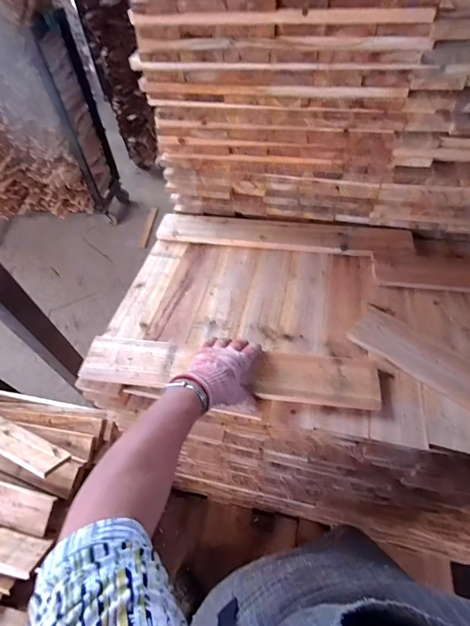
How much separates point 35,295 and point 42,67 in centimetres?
135.4

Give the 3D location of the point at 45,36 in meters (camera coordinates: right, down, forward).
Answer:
(-1.041, -1.518, 1.838)

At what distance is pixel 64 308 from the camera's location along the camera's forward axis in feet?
7.37

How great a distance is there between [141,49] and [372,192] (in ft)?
1.75

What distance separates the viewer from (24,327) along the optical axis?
631mm

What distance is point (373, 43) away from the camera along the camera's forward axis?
1.781ft

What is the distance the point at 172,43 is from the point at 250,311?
1.647ft

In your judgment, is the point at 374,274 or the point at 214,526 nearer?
the point at 374,274

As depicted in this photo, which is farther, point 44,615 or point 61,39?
point 61,39

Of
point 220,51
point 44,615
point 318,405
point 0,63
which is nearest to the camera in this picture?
point 44,615

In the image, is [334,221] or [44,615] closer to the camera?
[44,615]

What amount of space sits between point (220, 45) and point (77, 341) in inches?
74.23

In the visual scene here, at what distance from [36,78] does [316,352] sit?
233.4cm

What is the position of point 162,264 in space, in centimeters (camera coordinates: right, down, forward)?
(-16.4, -10.9, 76.2)

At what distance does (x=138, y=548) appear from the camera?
249mm

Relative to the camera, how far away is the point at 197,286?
71.4 cm

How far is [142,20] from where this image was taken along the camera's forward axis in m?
0.58

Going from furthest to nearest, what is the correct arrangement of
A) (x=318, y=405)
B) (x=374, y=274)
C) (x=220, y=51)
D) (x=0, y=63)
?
(x=0, y=63)
(x=374, y=274)
(x=220, y=51)
(x=318, y=405)

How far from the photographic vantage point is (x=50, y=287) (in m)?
2.34

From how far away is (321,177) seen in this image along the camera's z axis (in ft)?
2.39

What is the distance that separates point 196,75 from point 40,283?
7.169 ft

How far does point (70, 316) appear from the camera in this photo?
221.5cm

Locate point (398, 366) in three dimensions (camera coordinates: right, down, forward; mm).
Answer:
(273, 90, 563)
